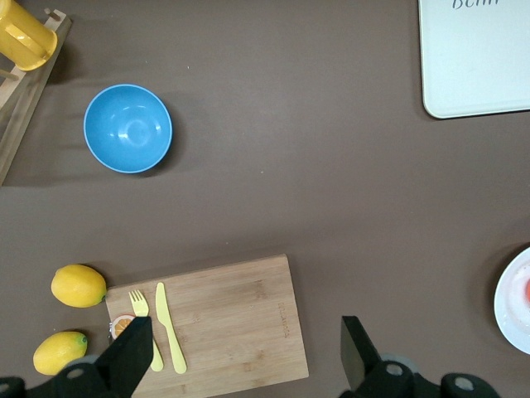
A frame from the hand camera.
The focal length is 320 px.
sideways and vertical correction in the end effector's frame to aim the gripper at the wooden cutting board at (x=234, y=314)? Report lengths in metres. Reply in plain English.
The alignment correction needed for the wooden cutting board at (x=234, y=314) in the gripper frame is 0.049 m to the left and 0.173 m down.
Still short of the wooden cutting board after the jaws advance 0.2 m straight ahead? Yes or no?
Yes.
